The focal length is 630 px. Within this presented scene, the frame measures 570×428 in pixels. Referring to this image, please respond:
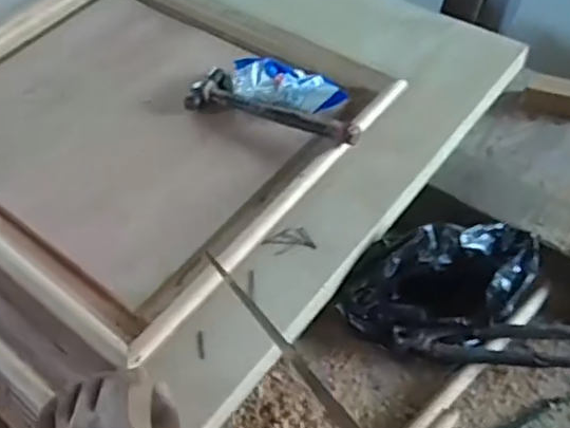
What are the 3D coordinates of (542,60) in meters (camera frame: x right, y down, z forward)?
(0.717, -0.428, 1.785)

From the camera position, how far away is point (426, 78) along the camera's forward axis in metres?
0.864

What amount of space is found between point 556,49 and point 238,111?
1.264 m

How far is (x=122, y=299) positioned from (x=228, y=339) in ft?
0.427

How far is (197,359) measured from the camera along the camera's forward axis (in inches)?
24.28

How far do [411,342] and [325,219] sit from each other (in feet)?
0.540

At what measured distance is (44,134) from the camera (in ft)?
2.803

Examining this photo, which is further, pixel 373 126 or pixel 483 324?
pixel 373 126

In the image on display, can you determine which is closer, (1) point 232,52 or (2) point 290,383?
(2) point 290,383

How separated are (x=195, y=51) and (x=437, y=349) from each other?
516 mm

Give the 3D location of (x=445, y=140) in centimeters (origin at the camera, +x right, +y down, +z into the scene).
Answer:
(20.3, -9.4, 80.3)

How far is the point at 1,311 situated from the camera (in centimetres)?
65.3

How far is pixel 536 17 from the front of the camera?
1.758 meters

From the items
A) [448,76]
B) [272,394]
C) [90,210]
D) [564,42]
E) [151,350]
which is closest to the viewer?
[151,350]

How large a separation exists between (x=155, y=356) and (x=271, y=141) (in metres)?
0.320

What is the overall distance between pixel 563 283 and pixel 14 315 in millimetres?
612

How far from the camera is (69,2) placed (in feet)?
3.307

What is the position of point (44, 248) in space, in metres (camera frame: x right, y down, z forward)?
(-0.280, 0.041, 0.722)

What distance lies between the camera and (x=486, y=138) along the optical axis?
0.920m

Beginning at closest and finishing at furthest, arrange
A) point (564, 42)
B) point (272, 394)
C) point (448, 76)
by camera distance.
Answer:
point (272, 394) → point (448, 76) → point (564, 42)

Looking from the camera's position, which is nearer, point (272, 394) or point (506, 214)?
point (272, 394)

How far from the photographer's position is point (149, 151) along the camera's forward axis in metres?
0.826

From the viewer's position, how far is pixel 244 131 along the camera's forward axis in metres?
0.820
